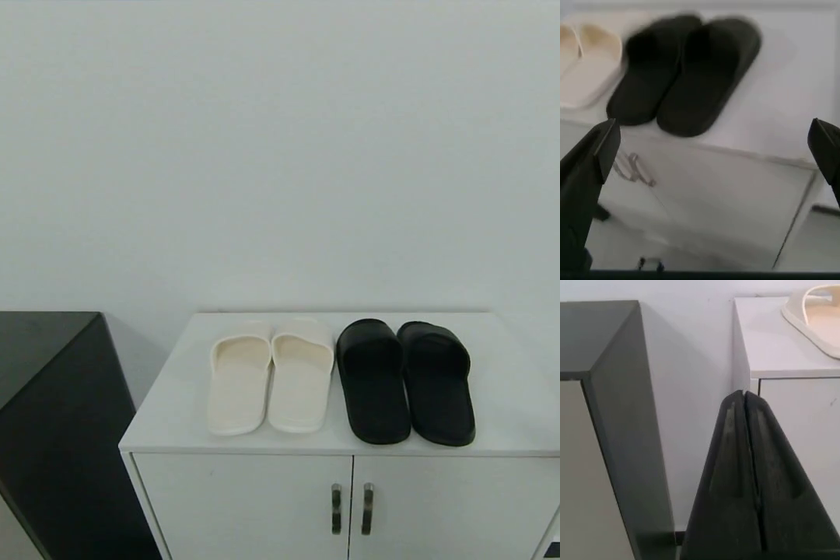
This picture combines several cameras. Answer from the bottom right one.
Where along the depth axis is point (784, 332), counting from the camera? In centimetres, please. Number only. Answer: 47.0
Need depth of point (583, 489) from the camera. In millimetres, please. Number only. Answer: 508
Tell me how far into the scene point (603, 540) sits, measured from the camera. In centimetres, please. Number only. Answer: 60.6
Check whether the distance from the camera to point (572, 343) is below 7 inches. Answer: No.
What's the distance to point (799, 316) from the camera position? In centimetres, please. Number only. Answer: 46.9
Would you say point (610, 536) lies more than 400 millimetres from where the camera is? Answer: Yes.
